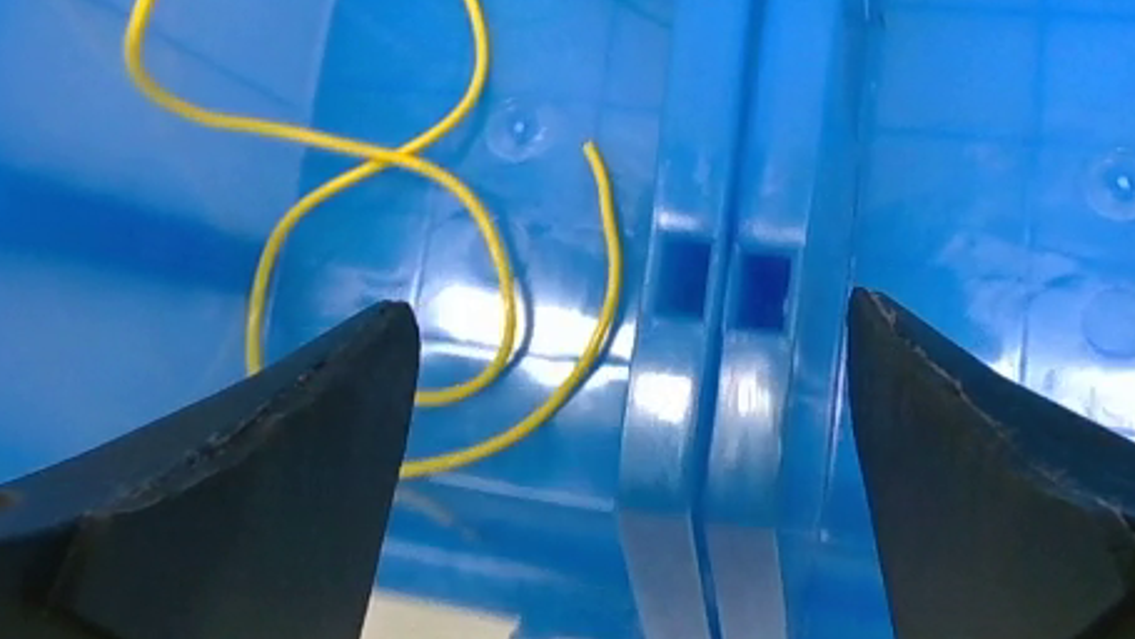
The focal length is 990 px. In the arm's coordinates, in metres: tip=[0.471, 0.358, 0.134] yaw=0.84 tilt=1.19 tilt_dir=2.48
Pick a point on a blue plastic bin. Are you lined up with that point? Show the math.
Blue plastic bin: pixel (63, 248)
Where the gripper would land if lowered straight down: (629, 321)
Error right in the image ≈ -0.121 m
Error up in the image ≈ 0.023 m
Image right, in the arm's axes = (cos(yaw), sin(yaw)) = (cos(0.84), sin(0.84)) = (0.667, 0.745)
Image up, in the arm's axes = (-sin(yaw), cos(yaw)) = (-0.745, 0.667)
Move = error right × image right + error up × image up = -0.121 × (0.667, 0.745) + 0.023 × (-0.745, 0.667) = (-0.098, -0.075) m
Target = tip + move = (0.471, 0.358) + (-0.098, -0.075) = (0.373, 0.283) m
Length of the move = √((-0.098)² + (-0.075)²) = 0.123 m
Lined up (within 0.02 m)? 0.123 ≥ 0.02, so no
